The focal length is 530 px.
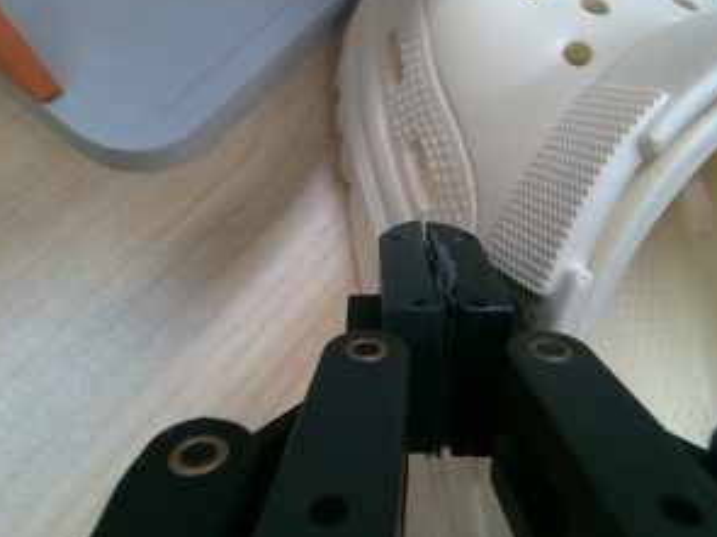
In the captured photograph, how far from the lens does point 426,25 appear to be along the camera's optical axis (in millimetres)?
126

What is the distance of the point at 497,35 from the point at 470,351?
0.258 ft

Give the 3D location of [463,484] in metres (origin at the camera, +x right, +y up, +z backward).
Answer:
(0.020, -0.041, -0.099)

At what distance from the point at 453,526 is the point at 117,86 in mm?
137

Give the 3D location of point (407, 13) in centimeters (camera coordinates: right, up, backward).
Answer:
(1.3, 6.6, -13.4)

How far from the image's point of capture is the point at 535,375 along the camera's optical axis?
6.8 cm

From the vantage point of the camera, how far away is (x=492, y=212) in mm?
108

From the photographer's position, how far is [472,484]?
0.098 meters

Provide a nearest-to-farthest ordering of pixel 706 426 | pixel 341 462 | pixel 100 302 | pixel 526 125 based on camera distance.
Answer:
pixel 341 462, pixel 526 125, pixel 100 302, pixel 706 426

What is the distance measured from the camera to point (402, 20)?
13.5 centimetres

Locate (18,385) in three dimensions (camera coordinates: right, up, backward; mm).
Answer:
(-81, -28, -127)

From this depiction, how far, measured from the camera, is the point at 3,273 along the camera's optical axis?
13.3cm

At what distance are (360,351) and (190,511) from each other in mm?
31

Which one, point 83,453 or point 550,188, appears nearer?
point 550,188

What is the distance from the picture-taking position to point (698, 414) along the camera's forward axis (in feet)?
0.551

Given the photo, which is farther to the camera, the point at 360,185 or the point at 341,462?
the point at 360,185

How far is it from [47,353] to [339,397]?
0.099 meters

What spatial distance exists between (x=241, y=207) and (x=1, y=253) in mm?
61

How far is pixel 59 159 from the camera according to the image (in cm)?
14.5

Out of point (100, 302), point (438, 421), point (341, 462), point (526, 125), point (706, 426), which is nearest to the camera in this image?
point (341, 462)

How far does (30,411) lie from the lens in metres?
0.126

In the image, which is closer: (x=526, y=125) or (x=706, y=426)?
(x=526, y=125)

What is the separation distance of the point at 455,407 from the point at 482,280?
2.1 cm
